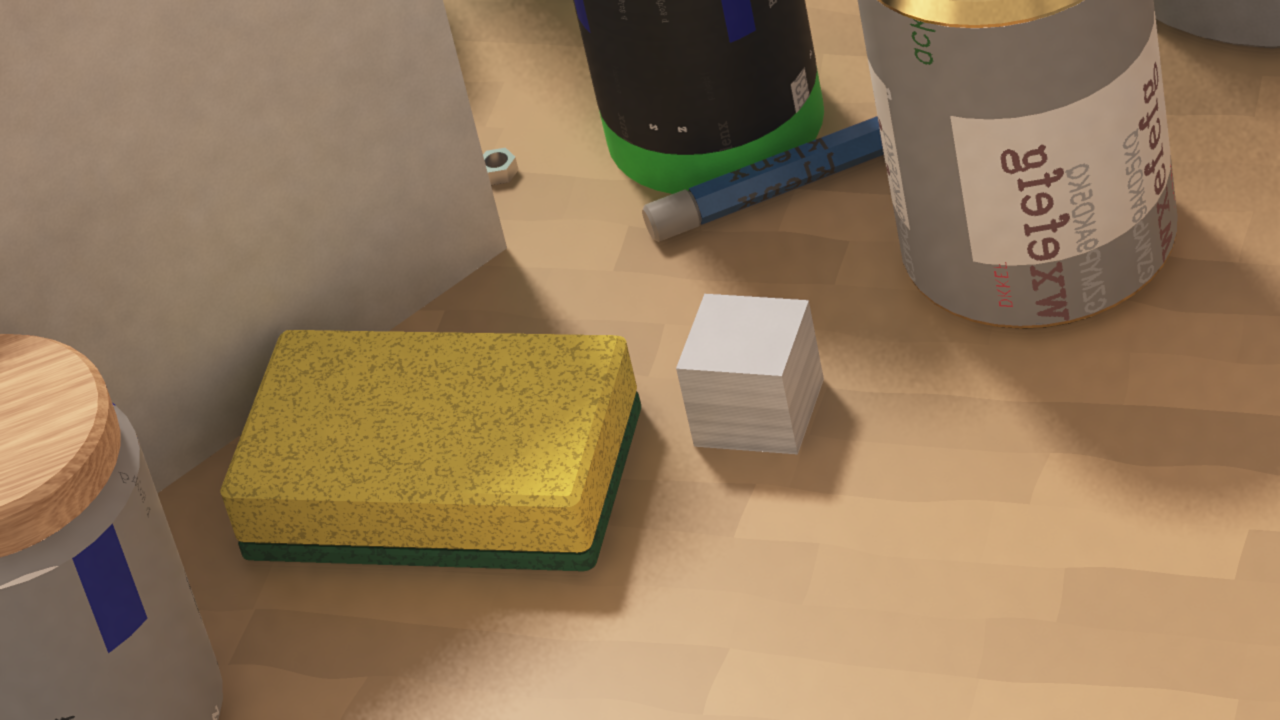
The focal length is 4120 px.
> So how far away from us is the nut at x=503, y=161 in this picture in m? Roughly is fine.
1.17 meters
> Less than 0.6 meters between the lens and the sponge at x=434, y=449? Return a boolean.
false
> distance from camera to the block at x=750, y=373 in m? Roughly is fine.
1.05 meters
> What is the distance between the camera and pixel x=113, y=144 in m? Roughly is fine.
1.03 meters
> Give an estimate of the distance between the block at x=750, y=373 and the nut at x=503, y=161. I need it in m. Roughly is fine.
0.15 meters
